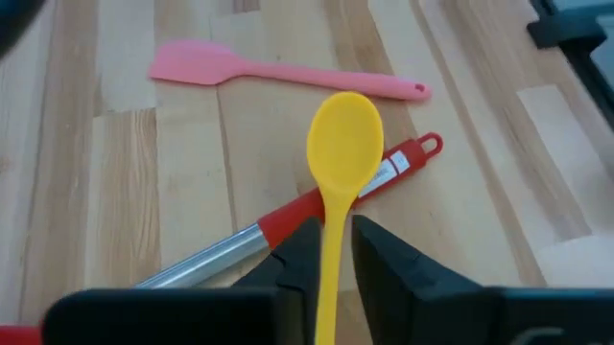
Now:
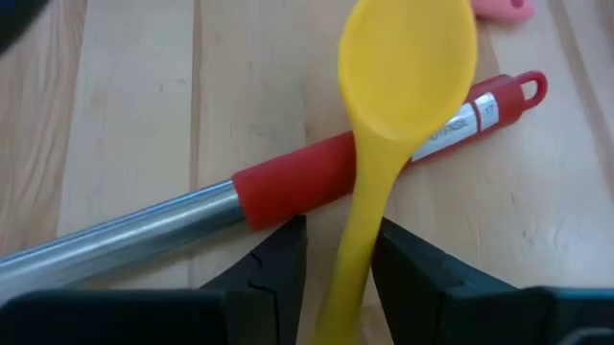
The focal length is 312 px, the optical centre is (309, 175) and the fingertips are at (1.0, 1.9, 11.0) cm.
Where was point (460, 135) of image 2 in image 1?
[386, 178]
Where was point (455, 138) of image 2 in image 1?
[383, 180]
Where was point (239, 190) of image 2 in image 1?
[262, 228]
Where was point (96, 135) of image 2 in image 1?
[174, 207]
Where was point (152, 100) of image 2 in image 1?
[203, 182]
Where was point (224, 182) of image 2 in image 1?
[253, 225]
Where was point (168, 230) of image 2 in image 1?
[229, 255]
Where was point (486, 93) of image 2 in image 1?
[397, 151]
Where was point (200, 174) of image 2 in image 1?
[237, 223]
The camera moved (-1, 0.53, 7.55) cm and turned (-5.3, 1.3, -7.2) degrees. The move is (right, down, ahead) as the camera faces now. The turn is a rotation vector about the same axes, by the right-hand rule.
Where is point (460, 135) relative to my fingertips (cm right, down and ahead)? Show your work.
Same point in image 1: (386, 178)
Lens distortion: small
Corrected for the turn = (386, 178) rotated by (5.3, -1.3, 7.2) degrees = (380, 158)
Disparity in x = 380 − 460 = -80 px
Pixels from centre = 380 − 309 = 71 px
Depth = (focal length × move right − pixels from centre × move ahead) / disparity = (312 × (-1) − 71 × 7.55) / (-80) = (-312 − 536.05) / (-80) = -848.05 / (-80) = 10.6 cm
Right of the camera = (x − centre x) × depth / focal length = (460 − 309) × 10.6 / 312 = 5.1 cm
Down from the camera = (y − centre y) × depth / focal length = (135 − 175) × 10.6 / 312 = -1.4 cm
Offset = (right, down, depth) − fingertips = (5.1, -1.4, 10.6) − (1.0, 1.9, 11.0) = (4.1, -3.3, -0.4) cm
Would the fingertips close on that exact spot? no
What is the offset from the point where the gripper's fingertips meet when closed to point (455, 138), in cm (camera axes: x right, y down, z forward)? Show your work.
Same point in image 1: (383, 180)
Lens distortion: small
Corrected for the turn = (383, 180) rotated by (5.3, -1.3, 7.2) degrees = (376, 160)
Disparity in x = 376 − 455 = -79 px
Pixels from centre = 376 − 309 = 67 px
Depth = (focal length × move right − pixels from centre × move ahead) / disparity = (312 × (-1) − 67 × 7.55) / (-79) = (-312 − 505.85) / (-79) = -817.85 / (-79) = 10.4 cm
Right of the camera = (x − centre x) × depth / focal length = (455 − 309) × 10.4 / 312 = 4.9 cm
Down from the camera = (y − centre y) × depth / focal length = (138 − 175) × 10.4 / 312 = -1.2 cm
Offset = (right, down, depth) − fingertips = (4.9, -1.2, 10.4) − (1.0, 1.9, 11.0) = (3.9, -3.1, -0.6) cm
Would the fingertips close on that exact spot? no
